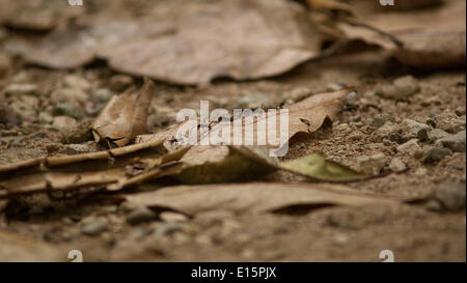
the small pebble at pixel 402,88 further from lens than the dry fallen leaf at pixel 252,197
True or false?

true

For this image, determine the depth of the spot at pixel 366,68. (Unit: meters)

0.37 meters

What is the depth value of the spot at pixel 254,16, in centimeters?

41 centimeters

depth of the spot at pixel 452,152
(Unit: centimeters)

25 centimeters

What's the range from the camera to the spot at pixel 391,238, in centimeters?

21 centimeters

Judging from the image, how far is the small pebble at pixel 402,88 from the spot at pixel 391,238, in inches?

5 inches

